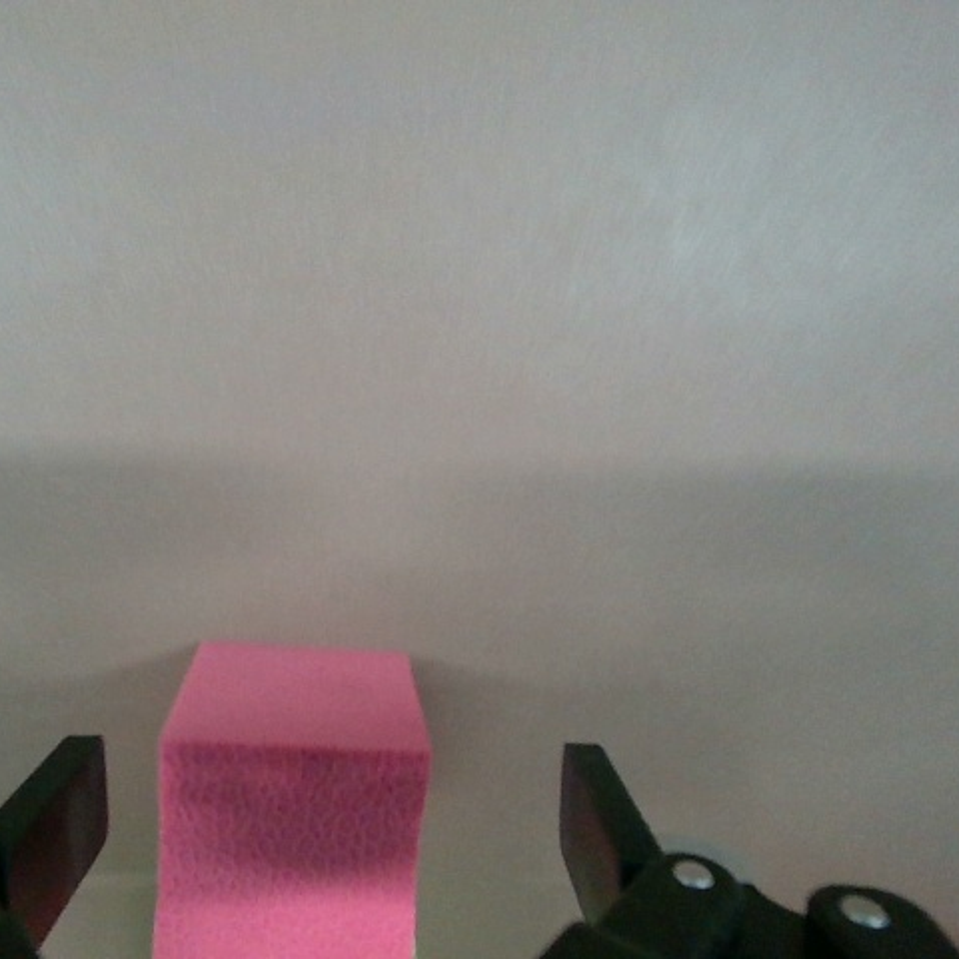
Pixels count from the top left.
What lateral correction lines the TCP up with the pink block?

8 mm to the left

